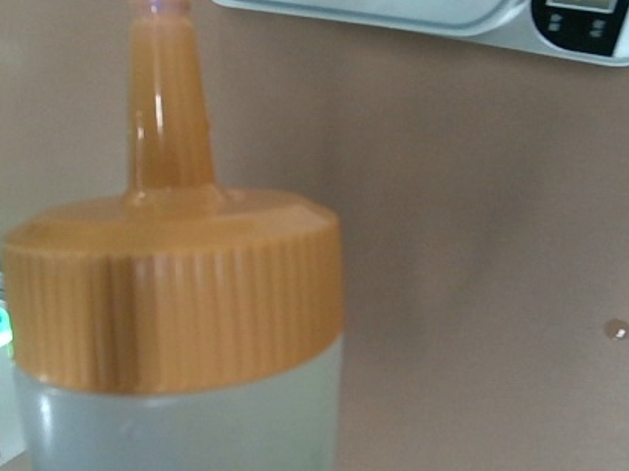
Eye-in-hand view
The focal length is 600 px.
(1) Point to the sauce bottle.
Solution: x=175, y=394
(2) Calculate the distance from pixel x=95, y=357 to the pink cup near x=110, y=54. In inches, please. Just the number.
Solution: Pink cup not found.
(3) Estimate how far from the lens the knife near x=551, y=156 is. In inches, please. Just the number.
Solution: Can't see any knife.
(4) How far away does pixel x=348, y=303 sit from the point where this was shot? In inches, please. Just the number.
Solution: 14.2
